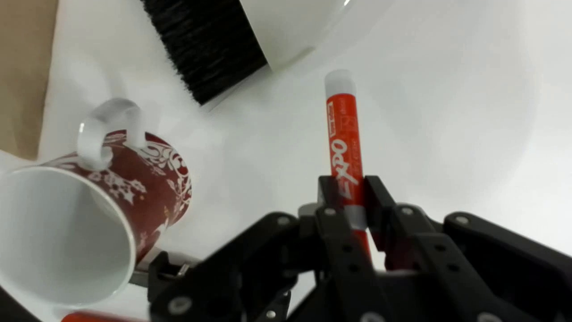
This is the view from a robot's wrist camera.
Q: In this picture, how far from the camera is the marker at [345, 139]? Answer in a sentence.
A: From the viewpoint of this photo, the marker at [345, 139] is 173 mm away.
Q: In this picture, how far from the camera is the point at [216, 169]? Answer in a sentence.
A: From the viewpoint of this photo, the point at [216, 169] is 267 mm away.
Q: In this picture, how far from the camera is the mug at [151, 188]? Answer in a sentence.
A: From the viewpoint of this photo, the mug at [151, 188] is 216 mm away.
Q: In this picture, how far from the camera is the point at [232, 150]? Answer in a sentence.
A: From the viewpoint of this photo, the point at [232, 150] is 261 mm away.
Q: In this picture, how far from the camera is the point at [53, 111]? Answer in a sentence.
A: From the viewpoint of this photo, the point at [53, 111] is 261 mm away.
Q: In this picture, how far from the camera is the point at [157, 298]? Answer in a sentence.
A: From the viewpoint of this photo, the point at [157, 298] is 85 mm away.
